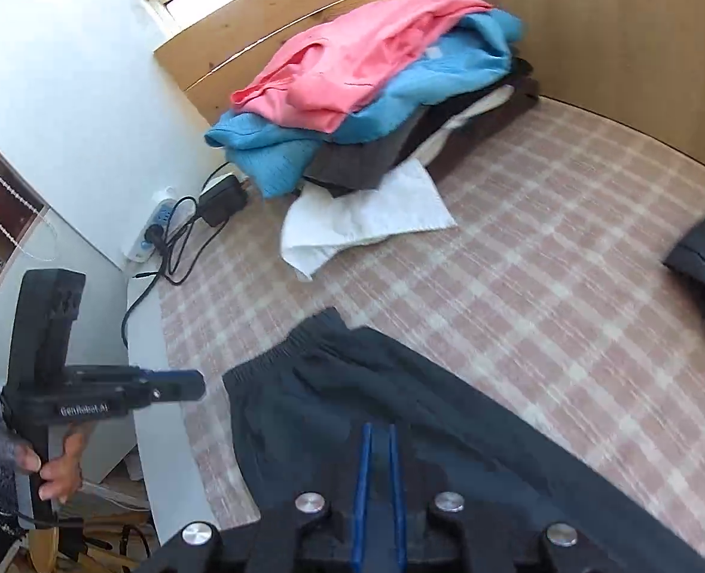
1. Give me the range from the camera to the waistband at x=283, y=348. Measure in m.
It's 0.282 m away.
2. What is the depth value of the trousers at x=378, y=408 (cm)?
Looks like 21.7 cm.
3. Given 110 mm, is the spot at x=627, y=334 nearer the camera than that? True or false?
False
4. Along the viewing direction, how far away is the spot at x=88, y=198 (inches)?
17.3 in, roughly.
